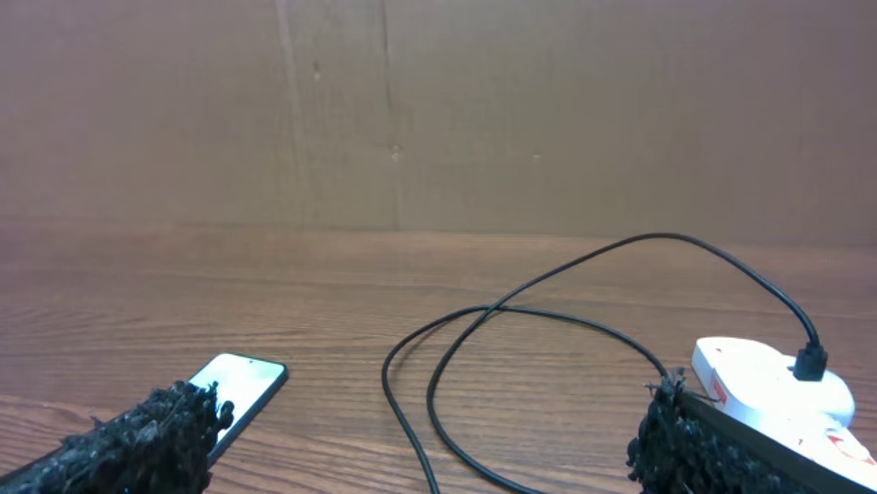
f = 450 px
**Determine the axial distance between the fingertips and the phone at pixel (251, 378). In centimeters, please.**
22.1 centimeters

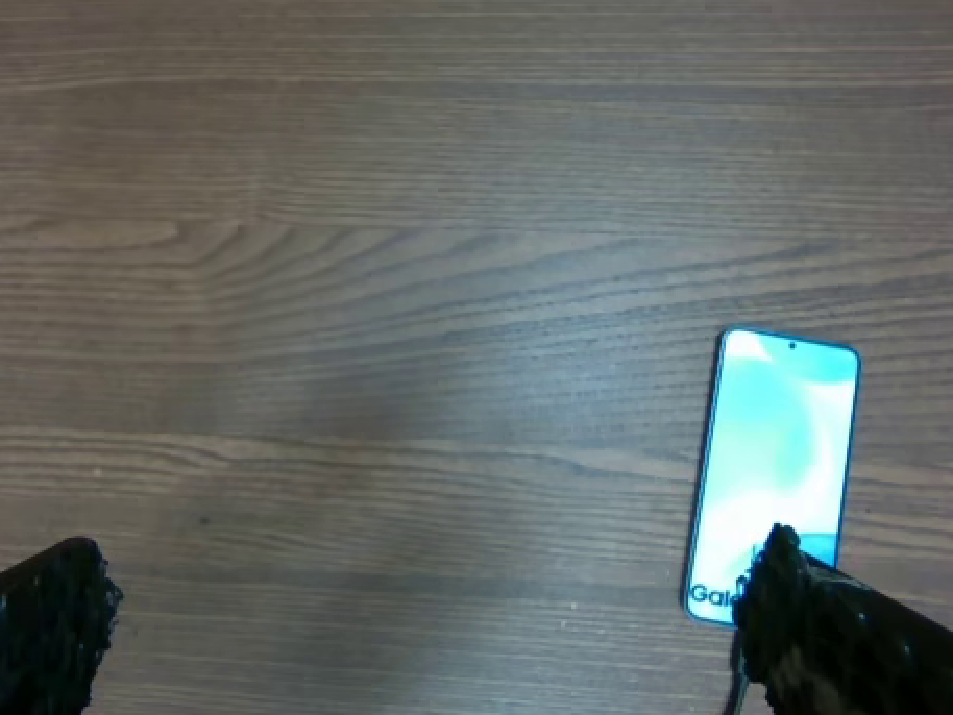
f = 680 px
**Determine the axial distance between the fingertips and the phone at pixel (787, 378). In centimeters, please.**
24.9 centimeters

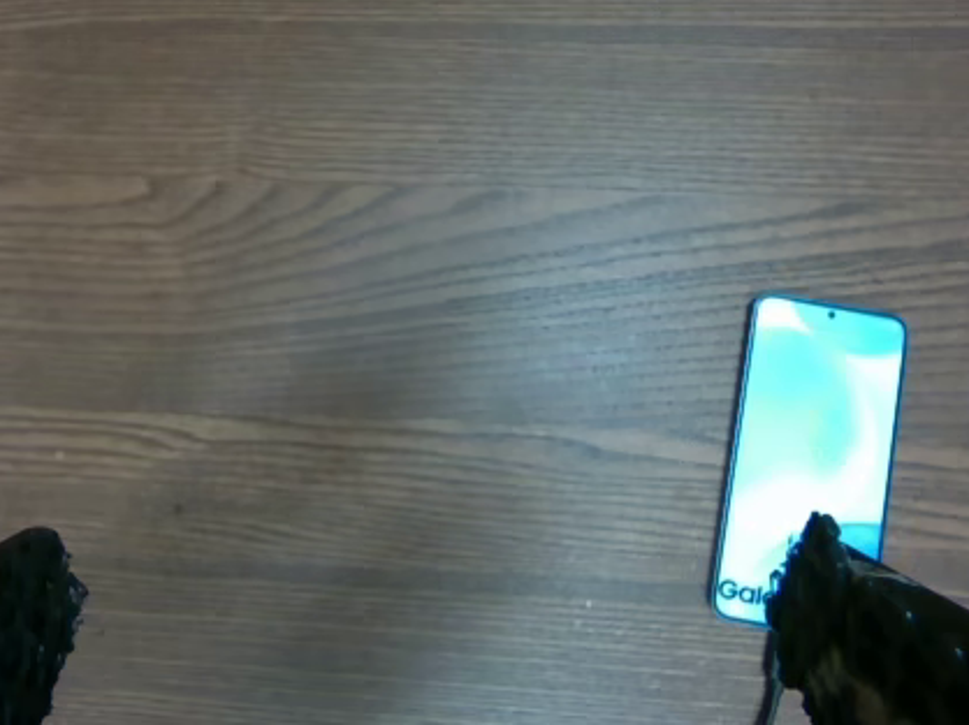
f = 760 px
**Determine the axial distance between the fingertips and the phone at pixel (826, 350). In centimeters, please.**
24.9 centimeters

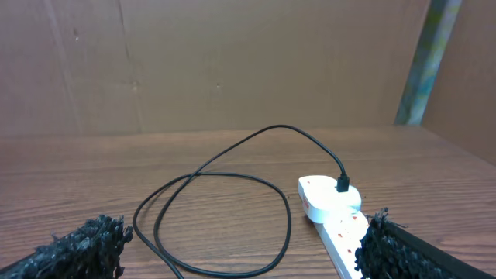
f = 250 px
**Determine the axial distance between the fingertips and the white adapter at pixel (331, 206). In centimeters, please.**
17.3 centimeters

